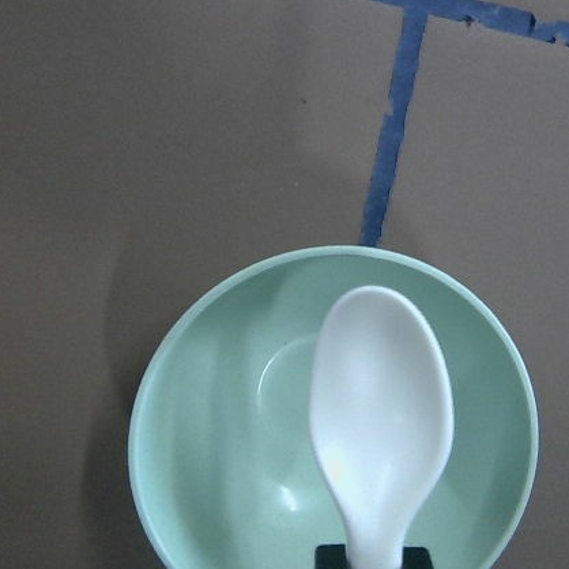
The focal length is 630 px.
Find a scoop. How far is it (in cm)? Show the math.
Pixel: (380, 392)
Opposite edges: (311, 427), (452, 427)
Apparent span = 452 − 311 = 141 px
Actual span ≈ 3.4 cm
Depth = focal length × actual span ÷ apparent span = 630 × 3.4 ÷ 141 = 15.2 cm
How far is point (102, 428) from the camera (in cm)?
25.6
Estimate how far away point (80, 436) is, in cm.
25.5
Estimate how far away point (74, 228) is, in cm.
24.7
